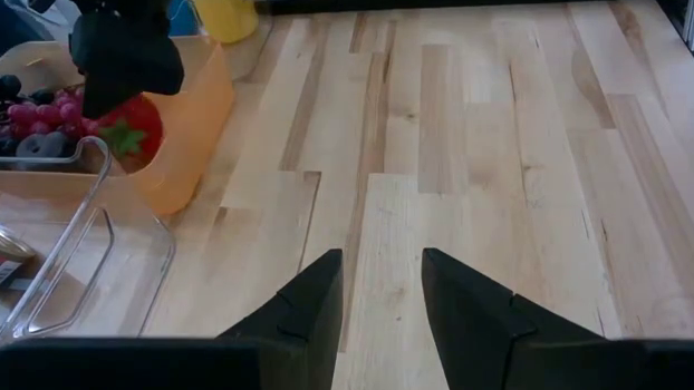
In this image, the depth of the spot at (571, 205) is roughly 11 inches.
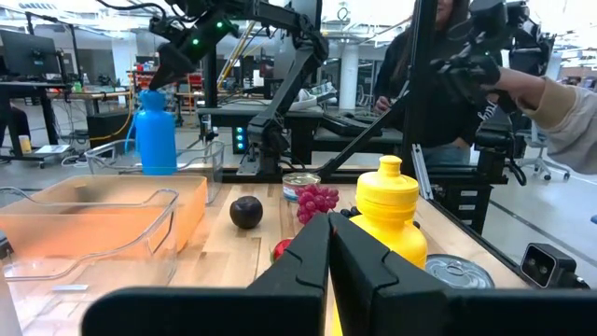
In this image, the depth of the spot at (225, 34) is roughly 24 inches.
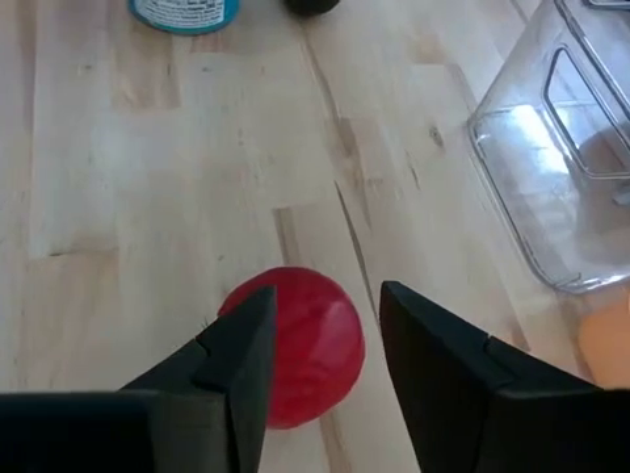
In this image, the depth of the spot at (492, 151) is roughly 12 inches.
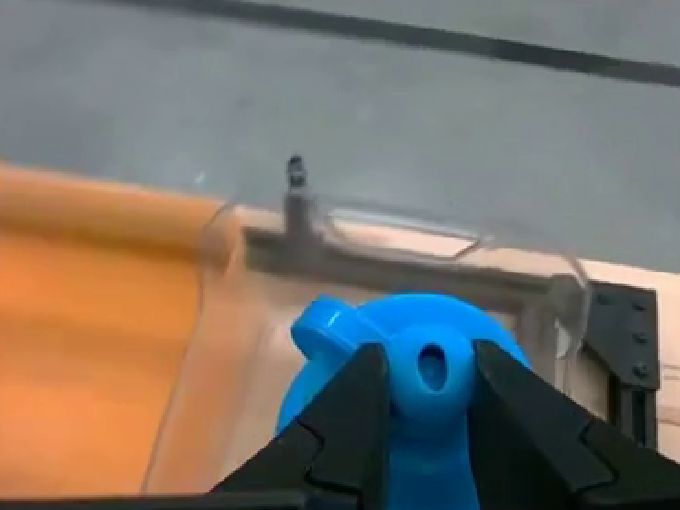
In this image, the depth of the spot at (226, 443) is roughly 13 inches.
